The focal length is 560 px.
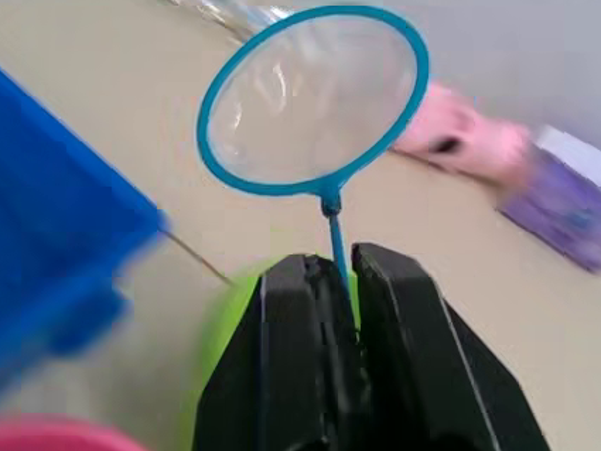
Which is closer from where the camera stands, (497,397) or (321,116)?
(497,397)

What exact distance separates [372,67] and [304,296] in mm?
114

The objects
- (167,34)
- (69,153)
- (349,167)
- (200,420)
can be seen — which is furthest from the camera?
(167,34)

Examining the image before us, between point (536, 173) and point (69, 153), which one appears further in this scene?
point (536, 173)

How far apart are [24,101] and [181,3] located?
29.1 centimetres

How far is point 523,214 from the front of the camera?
20.42 inches

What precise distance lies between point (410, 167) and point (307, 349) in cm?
45.8

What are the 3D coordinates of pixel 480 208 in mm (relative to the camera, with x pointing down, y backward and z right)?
(-15, -506, 163)

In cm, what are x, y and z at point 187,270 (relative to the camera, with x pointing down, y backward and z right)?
(2.6, -31.5, -6.5)

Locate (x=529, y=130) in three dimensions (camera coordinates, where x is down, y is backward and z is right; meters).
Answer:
(-0.103, -0.609, 0.250)

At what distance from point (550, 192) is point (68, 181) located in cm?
43.7

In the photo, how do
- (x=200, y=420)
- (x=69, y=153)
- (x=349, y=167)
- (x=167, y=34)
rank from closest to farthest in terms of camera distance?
(x=200, y=420), (x=349, y=167), (x=69, y=153), (x=167, y=34)

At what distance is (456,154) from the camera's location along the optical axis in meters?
0.523

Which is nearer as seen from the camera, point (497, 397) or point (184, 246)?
point (497, 397)

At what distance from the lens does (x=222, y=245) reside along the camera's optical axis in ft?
1.115

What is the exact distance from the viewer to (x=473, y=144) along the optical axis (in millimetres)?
530

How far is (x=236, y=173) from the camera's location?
0.173m

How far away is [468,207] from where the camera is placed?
19.67 inches

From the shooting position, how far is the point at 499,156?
539mm

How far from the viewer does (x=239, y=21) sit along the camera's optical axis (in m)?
0.516

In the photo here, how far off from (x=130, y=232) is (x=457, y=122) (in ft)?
1.197

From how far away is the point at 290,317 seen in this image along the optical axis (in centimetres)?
6.9

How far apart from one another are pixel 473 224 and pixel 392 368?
0.446 metres
